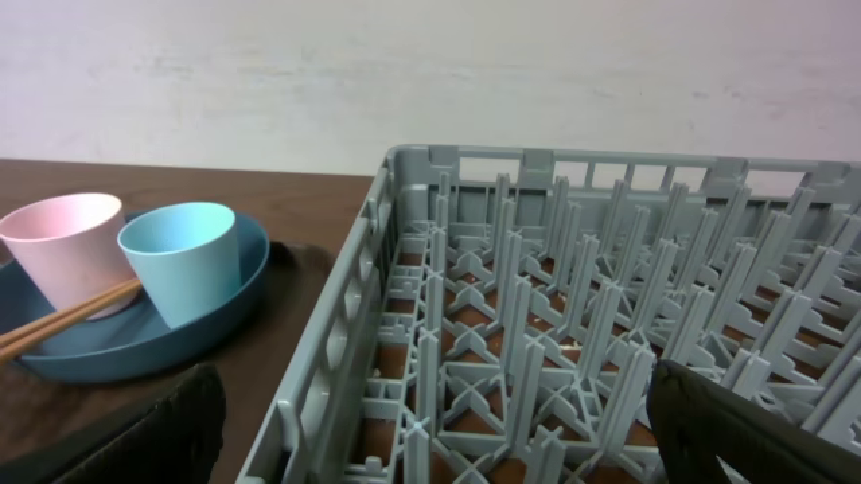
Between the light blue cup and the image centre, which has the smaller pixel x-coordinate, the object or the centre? the object
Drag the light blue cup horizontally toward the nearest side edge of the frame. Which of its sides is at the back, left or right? right
